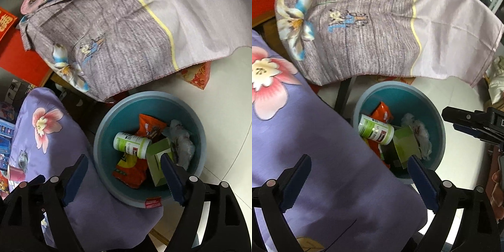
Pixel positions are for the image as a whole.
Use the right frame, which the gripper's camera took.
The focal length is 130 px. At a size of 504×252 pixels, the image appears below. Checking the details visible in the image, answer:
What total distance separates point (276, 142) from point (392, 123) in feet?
1.110

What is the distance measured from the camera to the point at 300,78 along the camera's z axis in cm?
20.0

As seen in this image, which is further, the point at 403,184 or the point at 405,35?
the point at 405,35

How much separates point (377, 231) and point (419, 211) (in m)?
0.067

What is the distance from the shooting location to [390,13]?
0.323 m

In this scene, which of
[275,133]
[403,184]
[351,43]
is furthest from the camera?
[351,43]

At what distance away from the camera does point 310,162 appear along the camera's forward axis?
0.102m

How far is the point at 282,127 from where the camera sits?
0.133m

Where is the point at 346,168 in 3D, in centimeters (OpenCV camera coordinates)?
(-3.6, 4.9, 14.5)

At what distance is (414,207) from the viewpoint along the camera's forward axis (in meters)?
0.157

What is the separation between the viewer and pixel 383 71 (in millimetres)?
312

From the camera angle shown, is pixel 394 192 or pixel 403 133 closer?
pixel 394 192

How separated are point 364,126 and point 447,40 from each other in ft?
1.460

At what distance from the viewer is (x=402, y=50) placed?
32.8cm

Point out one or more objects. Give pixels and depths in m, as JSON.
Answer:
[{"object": "grey flowered cloth", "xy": [362, 35], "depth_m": 0.288}, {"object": "purple flowered cloth", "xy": [275, 132], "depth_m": 0.129}, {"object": "teal bin", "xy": [437, 119], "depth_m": 0.322}]

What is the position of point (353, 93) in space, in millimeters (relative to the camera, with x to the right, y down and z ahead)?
(-145, -194, 766)

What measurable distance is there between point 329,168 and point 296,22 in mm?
410

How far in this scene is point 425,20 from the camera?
1.144 ft
